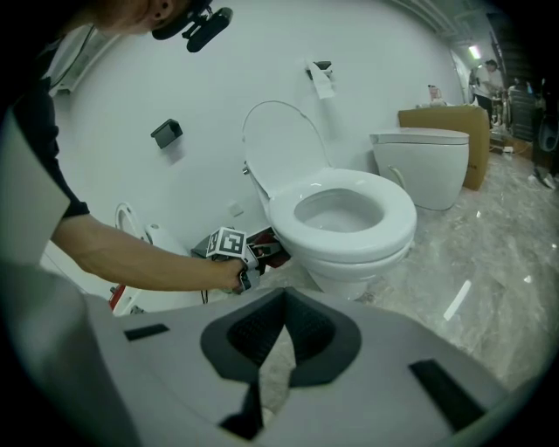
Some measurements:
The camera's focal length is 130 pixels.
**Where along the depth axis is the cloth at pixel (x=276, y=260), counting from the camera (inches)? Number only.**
14.9

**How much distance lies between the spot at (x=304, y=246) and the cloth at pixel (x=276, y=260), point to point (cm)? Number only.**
17.3

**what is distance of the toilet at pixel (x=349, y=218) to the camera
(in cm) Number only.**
48.9

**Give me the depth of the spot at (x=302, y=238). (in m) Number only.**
0.242

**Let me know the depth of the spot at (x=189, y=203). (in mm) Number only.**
855

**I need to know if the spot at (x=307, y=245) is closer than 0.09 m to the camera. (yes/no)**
no

